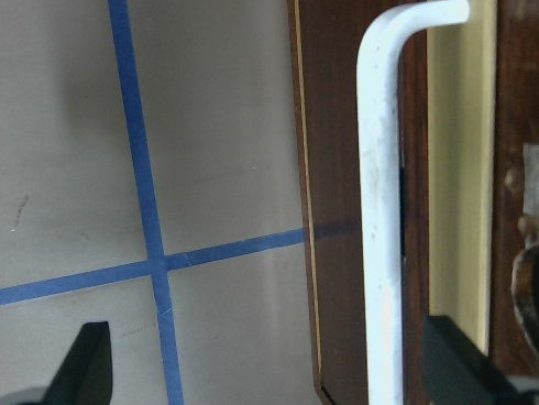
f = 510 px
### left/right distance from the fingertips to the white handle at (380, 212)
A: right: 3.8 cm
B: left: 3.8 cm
A: right: 3.8 cm

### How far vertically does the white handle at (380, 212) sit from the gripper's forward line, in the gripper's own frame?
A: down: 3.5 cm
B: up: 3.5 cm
B: up: 3.5 cm

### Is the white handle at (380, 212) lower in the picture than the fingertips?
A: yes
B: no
B: no

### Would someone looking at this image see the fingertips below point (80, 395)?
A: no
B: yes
A: no

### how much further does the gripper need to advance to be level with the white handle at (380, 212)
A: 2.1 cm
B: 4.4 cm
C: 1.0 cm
C: 1.0 cm

